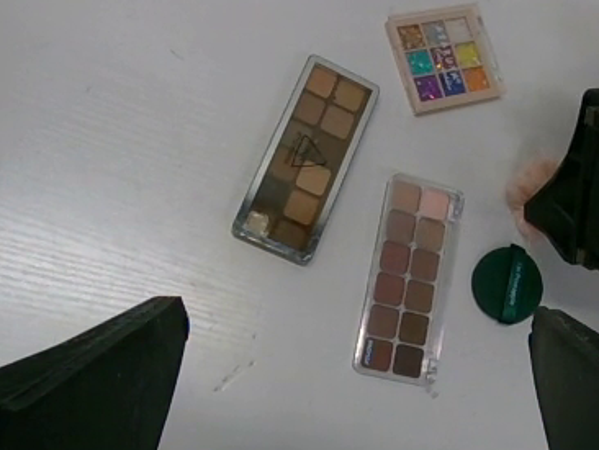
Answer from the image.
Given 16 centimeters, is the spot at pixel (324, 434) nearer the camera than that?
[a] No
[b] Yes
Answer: a
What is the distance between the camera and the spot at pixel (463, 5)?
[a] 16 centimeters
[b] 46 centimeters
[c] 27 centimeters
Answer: b
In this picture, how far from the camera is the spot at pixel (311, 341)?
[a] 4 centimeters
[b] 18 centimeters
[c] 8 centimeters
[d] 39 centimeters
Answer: d
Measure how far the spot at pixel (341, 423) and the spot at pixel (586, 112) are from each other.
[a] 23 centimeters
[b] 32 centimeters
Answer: a
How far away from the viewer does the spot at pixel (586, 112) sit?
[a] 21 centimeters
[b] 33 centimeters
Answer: b
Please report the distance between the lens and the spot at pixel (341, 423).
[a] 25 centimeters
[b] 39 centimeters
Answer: b
